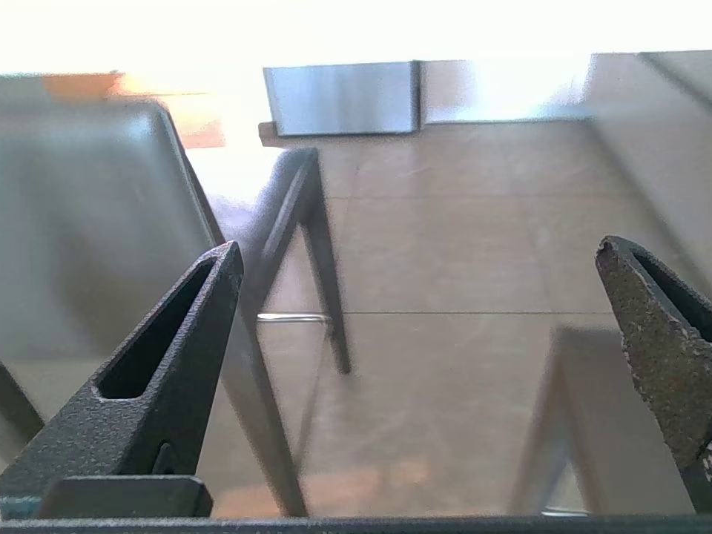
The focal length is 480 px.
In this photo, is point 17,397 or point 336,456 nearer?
point 17,397

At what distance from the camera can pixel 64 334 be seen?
0.469 m

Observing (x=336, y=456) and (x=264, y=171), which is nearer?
(x=264, y=171)

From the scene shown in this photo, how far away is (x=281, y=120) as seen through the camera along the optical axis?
2.086 m

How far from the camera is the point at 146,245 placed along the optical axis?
0.390 metres

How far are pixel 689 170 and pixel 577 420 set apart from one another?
1117 mm

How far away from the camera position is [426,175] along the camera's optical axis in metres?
1.783

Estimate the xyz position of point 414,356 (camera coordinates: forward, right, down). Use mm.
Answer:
(1120, 137, 210)

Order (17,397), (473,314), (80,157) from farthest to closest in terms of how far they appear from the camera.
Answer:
(473,314)
(17,397)
(80,157)

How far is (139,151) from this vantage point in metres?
0.334

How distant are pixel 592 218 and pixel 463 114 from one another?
2.757ft

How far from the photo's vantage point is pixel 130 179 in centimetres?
35.0

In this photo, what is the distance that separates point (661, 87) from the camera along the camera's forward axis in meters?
1.291

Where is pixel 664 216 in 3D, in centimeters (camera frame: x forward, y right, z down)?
(129.7, 86.8, -14.3)

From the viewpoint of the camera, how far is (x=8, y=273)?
420mm

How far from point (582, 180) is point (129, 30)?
163.9cm

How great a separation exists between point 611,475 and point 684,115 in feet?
3.994

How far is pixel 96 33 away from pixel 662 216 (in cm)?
143.8

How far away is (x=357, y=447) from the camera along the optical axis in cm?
95.5

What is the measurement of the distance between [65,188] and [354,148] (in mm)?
1725

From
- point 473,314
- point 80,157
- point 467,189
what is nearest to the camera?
point 80,157

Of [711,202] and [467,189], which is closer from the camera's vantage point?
[711,202]

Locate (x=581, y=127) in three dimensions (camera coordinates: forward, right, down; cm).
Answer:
(195.8, 94.7, -58.5)
